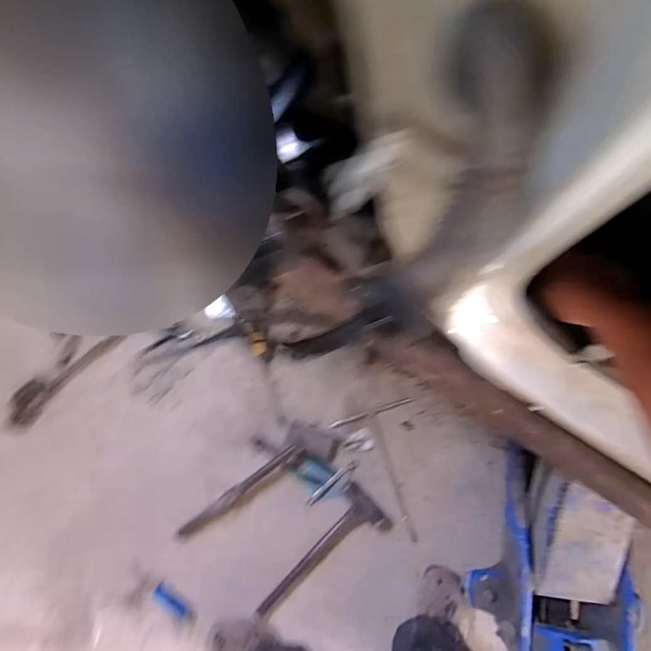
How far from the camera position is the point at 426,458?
0.899 metres

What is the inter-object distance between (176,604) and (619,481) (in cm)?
93.3

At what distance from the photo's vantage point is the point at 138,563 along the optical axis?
917 millimetres

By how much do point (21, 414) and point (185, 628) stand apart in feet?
2.153

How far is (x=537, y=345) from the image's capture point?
0.453 meters

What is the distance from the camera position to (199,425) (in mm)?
944

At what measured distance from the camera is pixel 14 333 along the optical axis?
99.6 cm

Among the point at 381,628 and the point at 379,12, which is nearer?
the point at 379,12

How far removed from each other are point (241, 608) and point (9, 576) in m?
0.588

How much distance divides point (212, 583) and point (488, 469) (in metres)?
0.681

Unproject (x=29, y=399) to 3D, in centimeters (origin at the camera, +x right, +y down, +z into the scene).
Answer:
(-74.8, 18.8, 99.6)

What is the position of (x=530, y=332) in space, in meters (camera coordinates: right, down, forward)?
(0.232, 0.008, 0.447)

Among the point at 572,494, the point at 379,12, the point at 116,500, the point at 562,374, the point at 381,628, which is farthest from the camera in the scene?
the point at 116,500

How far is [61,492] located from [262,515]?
51.8 centimetres

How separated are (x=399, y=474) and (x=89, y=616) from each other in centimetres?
79.3

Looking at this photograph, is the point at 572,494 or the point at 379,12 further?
the point at 572,494

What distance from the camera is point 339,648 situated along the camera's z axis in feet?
2.823

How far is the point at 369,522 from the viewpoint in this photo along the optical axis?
886 mm

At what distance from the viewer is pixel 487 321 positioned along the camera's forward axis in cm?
44.5

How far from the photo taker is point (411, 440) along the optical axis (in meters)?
0.904

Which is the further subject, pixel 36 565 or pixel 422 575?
pixel 36 565

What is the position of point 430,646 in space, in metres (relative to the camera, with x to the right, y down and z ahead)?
(0.203, 0.619, 0.758)

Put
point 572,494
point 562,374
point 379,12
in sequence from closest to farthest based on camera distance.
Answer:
point 379,12 → point 562,374 → point 572,494
